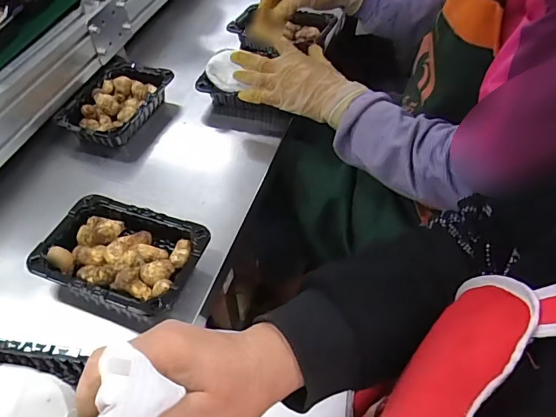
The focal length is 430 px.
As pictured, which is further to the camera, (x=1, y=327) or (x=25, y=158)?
(x=25, y=158)

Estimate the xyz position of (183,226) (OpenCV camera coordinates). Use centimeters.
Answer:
(-11.4, 2.1, 51.1)

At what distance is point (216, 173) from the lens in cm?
62.7

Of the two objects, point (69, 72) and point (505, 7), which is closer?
point (505, 7)

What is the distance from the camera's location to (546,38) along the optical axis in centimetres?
36.3

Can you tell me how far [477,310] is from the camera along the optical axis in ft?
0.854

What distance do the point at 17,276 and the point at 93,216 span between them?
0.171m

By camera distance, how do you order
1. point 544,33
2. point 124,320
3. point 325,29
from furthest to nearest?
point 325,29, point 124,320, point 544,33

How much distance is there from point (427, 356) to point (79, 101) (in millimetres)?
632

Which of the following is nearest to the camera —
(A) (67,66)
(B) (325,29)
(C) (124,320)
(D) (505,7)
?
(D) (505,7)

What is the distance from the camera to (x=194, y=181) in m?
0.609

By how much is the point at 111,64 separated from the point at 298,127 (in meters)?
0.352

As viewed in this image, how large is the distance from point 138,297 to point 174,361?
0.243 meters

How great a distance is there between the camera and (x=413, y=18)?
2.389 feet

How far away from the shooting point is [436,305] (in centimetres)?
31.4

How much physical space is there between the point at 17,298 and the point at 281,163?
1.465 feet

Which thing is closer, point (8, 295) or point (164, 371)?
point (164, 371)

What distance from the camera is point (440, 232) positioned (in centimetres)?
35.0

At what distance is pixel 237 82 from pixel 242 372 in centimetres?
51.3

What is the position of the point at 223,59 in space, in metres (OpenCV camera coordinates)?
(-0.087, -0.233, 0.678)

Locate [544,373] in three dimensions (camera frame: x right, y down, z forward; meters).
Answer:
(0.123, 0.077, 0.206)

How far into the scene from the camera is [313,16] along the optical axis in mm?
826

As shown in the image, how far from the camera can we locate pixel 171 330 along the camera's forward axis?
0.821 ft
